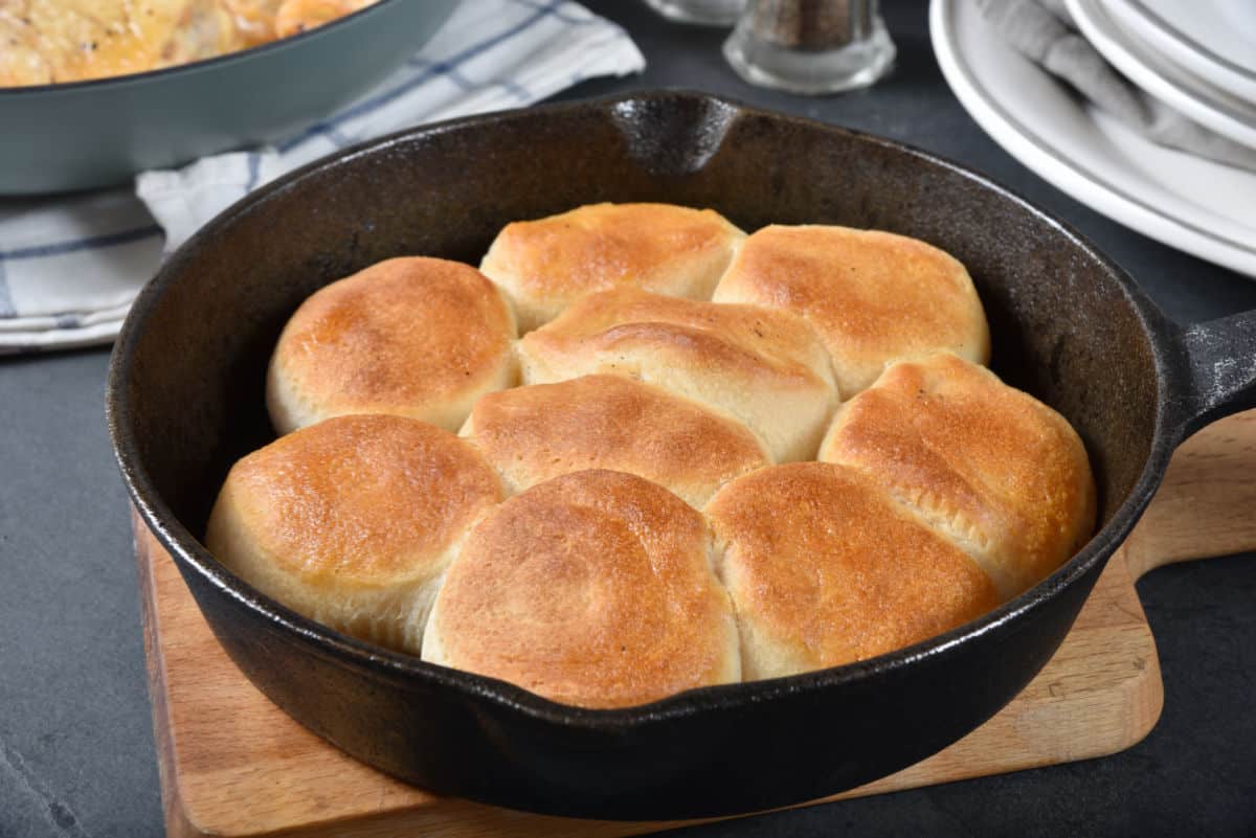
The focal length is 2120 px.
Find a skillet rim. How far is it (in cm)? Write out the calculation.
Pixel: (686, 699)
Opposite edges: (120, 466), (1168, 458)
Span in pixels = sqrt((1168 - 120)^2 + (466 - 458)^2) = 1048 px
Physical span: about 24.2 cm
Distance = focal length * physical span / span in pixels = 2120 * 24.2 / 1048 = 49.0 cm
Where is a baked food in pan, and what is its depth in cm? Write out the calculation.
Pixel: (654, 461)
Opposite edges: (227, 480), (1081, 455)
Span in pixels = sqrt((1081 - 227)^2 + (480 - 455)^2) = 854 px
Physical span: about 21.9 cm
Distance = focal length * physical span / span in pixels = 2120 * 21.9 / 854 = 54.4 cm
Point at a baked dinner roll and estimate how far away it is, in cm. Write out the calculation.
Pixel: (697, 360)
Opposite edges: (526, 335), (835, 392)
Span in pixels = sqrt((835 - 526)^2 + (392 - 335)^2) = 314 px
Physical span: about 8.5 cm
Distance = focal length * physical span / span in pixels = 2120 * 8.5 / 314 = 57.4 cm
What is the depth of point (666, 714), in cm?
45.9
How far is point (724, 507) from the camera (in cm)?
53.0
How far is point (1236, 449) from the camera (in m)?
0.631
